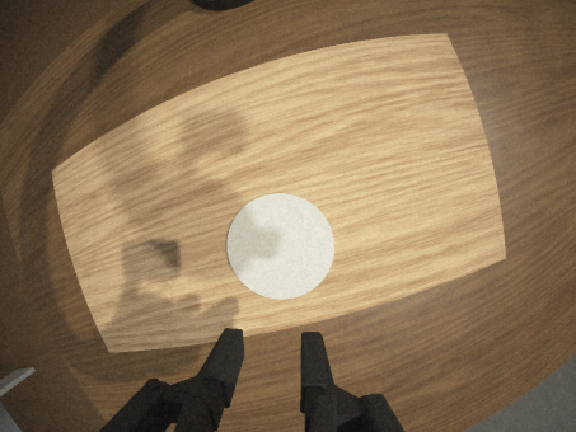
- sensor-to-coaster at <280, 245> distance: 0.214m.
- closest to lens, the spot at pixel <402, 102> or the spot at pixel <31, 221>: The spot at pixel <402, 102>.
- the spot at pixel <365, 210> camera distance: 0.211m.
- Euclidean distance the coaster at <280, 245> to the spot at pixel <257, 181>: 0.055m.
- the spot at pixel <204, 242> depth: 0.223m.
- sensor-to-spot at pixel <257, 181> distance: 0.215m.
